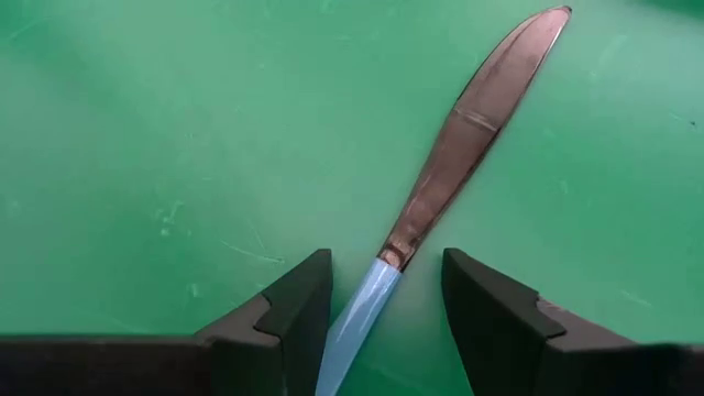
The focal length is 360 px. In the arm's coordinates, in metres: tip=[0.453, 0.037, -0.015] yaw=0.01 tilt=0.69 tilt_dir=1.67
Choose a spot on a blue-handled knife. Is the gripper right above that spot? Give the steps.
Blue-handled knife: at (441, 165)
Where the gripper would land: (387, 260)
Gap right in the picture ≈ 0.016 m
Gap up in the picture ≈ 0.026 m
Picture right, in the arm's axes = (cos(yaw), sin(yaw)) = (cos(0.01), sin(0.01)) = (1.000, 0.010)
Picture up, in the arm's axes = (-sin(yaw), cos(yaw)) = (-0.010, 1.000)
Move = gap right * picture right + gap up * picture up = 0.016 * (1.000, 0.010) + 0.026 * (-0.010, 1.000) = (0.016, 0.026) m
Target = tip + move = (0.453, 0.037) + (0.016, 0.026) = (0.469, 0.063) m
Distance to move = sqrt(0.016^2 + 0.026^2) = 0.031 m
Lined up (within 0.02 m)? 0.031 >= 0.02, so no
